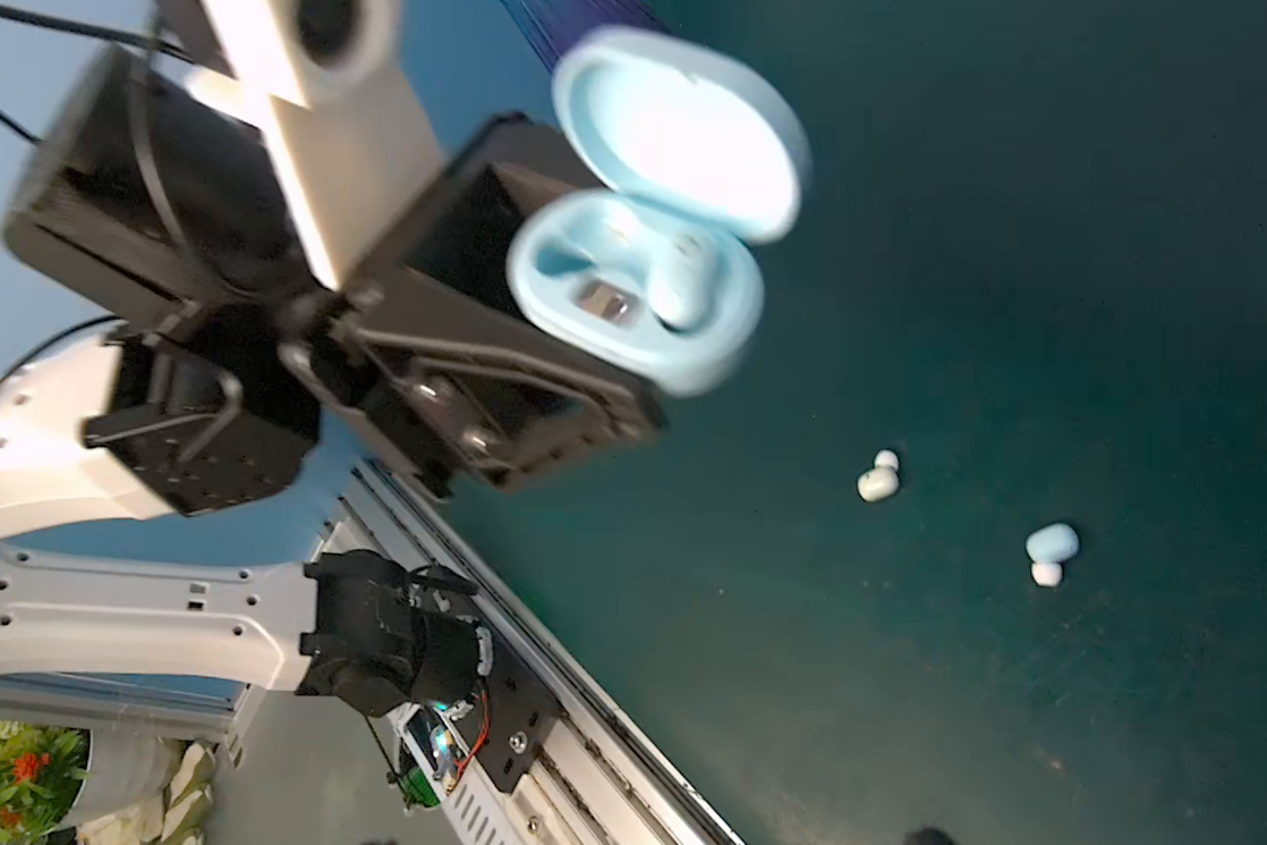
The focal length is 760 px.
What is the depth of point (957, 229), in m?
0.458
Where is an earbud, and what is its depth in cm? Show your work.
Position in the image: (682, 277)
Endpoints: (673, 330), (689, 234)
Size in pixels = √((689 - 673)² + (330 - 234)²) = 97 px
Real size ≈ 1.9 cm
Distance = focal length × real size / size in pixels = 760 × 1.9 / 97 = 14.9 cm
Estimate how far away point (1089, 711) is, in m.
0.334
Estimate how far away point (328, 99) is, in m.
0.154
